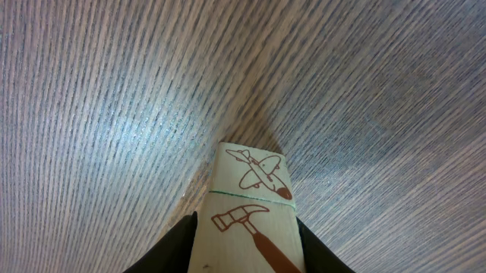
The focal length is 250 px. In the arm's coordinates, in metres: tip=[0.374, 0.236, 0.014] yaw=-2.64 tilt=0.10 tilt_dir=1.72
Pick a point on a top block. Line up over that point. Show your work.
Top block: at (250, 173)
Going straight down, the gripper lands at: (242, 183)
Error right in the picture ≈ 0.003 m
Error up in the picture ≈ 0.021 m
Picture right, in the arm's axes = (cos(yaw), sin(yaw)) = (cos(-2.64), sin(-2.64)) = (-0.877, -0.481)
Picture up, in the arm's axes = (-sin(yaw), cos(yaw)) = (0.481, -0.877)
Move = error right * picture right + error up * picture up = 0.003 * (-0.877, -0.481) + 0.021 * (0.481, -0.877) = (0.007, -0.020) m
New position = tip + move = (0.374, 0.236) + (0.007, -0.020) = (0.381, 0.216) m
Length of the move = sqrt(0.007^2 + (-0.020)^2) = 0.021 m
Lined up before moving (within 0.02 m)? 0.021 >= 0.02, so no
